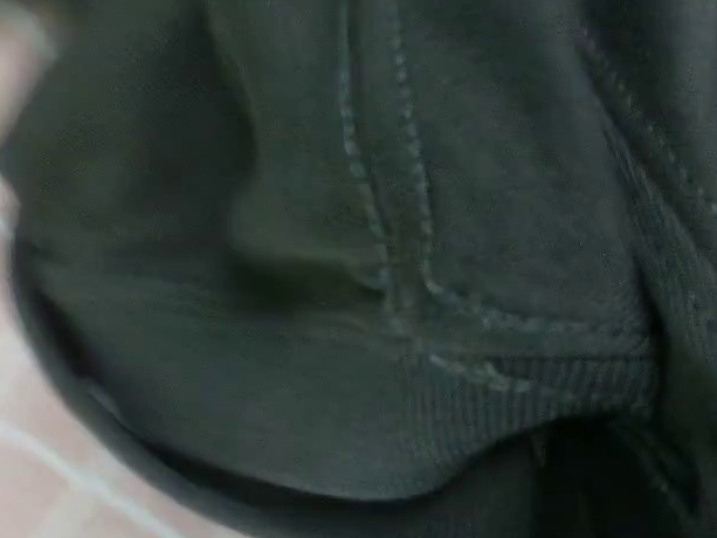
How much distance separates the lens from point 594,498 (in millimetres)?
99

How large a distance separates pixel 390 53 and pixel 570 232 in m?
0.028

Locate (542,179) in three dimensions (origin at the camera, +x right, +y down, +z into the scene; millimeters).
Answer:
(19, -9, 110)

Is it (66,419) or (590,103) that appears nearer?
(590,103)

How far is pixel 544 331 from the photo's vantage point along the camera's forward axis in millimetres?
106

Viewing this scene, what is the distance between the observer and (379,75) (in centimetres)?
11.7

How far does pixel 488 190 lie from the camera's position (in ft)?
0.363

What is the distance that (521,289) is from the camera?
107mm

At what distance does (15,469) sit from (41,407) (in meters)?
0.019

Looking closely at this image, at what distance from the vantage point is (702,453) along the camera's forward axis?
0.107 metres

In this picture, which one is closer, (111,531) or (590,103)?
(590,103)

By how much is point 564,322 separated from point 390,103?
30mm

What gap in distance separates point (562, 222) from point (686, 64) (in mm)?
24

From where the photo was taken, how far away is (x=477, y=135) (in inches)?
4.42

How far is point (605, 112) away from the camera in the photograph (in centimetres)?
11.3

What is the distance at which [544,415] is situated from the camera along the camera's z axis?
10.8 centimetres

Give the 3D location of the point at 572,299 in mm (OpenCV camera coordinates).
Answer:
(21, 3, 106)

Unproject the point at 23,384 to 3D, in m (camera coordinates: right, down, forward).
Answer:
(-0.087, 0.030, 0.271)
